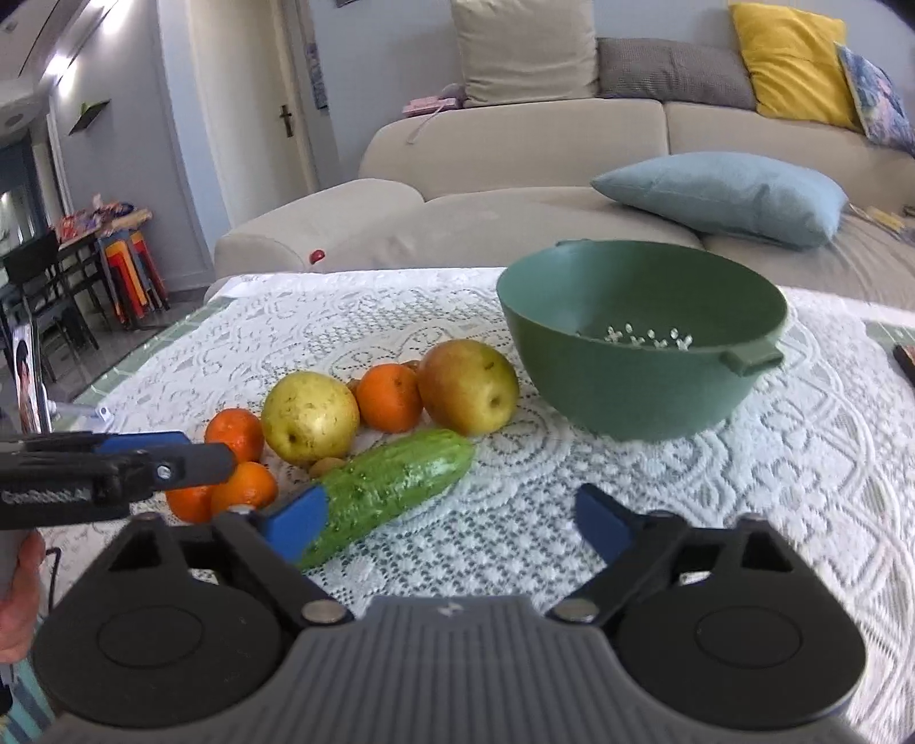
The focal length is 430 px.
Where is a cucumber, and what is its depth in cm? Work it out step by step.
Location: (395, 476)
Edges: (357, 455), (394, 517)
Size in pixels = √((394 − 357)² + (517 − 455)²) = 72 px
Actual size ≈ 3.8 cm
Depth = focal length × actual size / size in pixels = 430 × 3.8 / 72 = 22.7 cm
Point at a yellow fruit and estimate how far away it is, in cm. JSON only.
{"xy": [309, 416], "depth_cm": 24.5}
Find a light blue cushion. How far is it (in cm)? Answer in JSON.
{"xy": [742, 194], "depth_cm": 50.8}
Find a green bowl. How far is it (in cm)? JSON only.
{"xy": [560, 298], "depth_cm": 34.4}
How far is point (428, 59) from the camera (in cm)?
120.0
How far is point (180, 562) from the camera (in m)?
0.06
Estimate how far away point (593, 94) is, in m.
1.04
